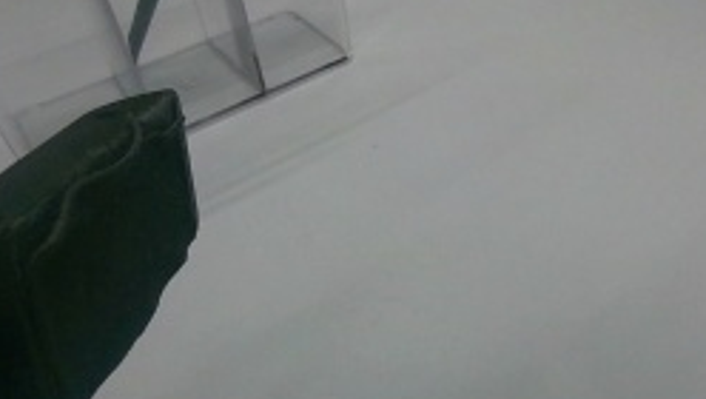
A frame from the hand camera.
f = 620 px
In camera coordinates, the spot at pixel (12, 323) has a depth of 0.067 metres.
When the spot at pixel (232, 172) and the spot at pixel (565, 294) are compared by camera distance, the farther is the spot at pixel (232, 172).
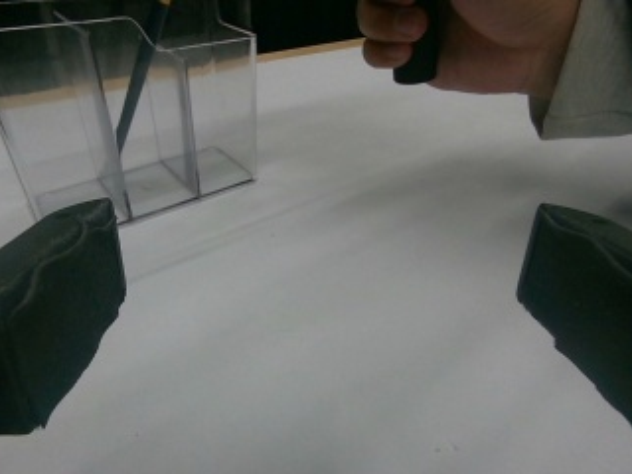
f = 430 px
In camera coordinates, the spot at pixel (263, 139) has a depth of 0.329 metres.
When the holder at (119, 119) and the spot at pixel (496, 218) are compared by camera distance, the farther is the spot at pixel (496, 218).
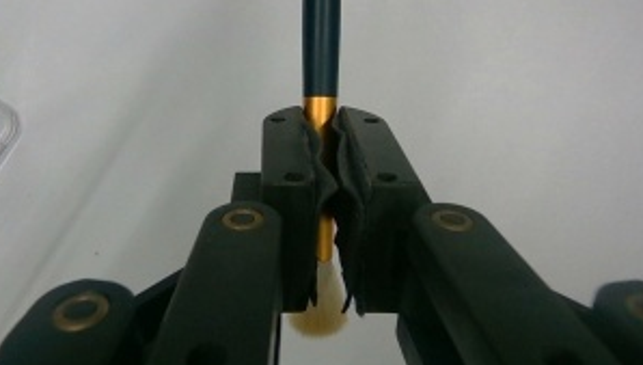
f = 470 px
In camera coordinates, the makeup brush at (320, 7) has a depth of 0.090 metres.
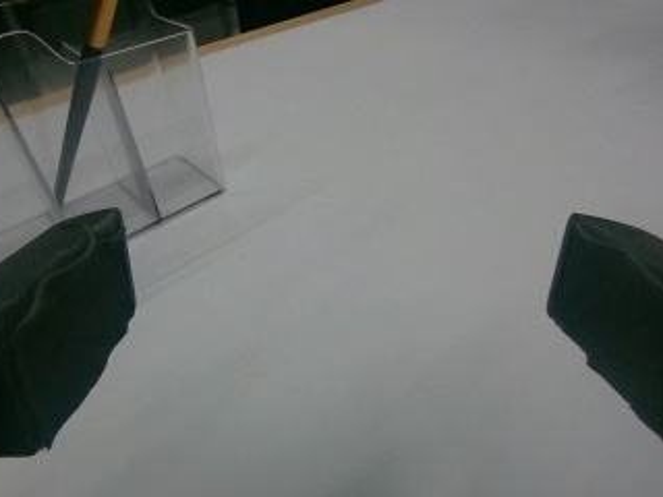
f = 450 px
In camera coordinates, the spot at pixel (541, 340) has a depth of 0.171 metres.
